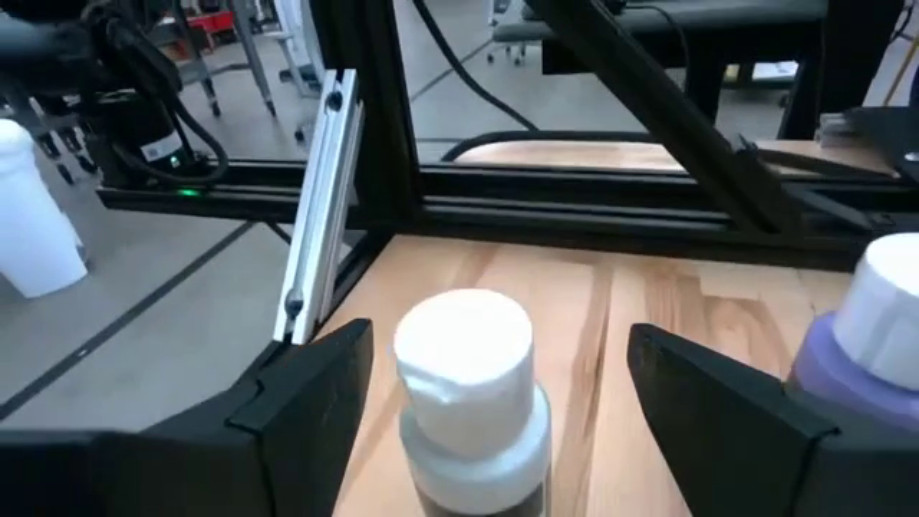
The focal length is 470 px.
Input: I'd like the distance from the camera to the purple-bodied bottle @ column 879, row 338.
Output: roughly 3.7 in
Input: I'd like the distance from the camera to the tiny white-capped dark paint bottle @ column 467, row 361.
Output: roughly 3.3 in
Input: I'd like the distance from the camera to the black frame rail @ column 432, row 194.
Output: roughly 13.5 in
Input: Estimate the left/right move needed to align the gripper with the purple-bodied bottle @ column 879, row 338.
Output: 2.9 in right
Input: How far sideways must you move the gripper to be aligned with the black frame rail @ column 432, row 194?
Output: 1.2 in left
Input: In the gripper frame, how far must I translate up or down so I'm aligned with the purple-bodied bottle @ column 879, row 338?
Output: 0.3 in up
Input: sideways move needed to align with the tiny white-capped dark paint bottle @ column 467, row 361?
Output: 0.4 in left
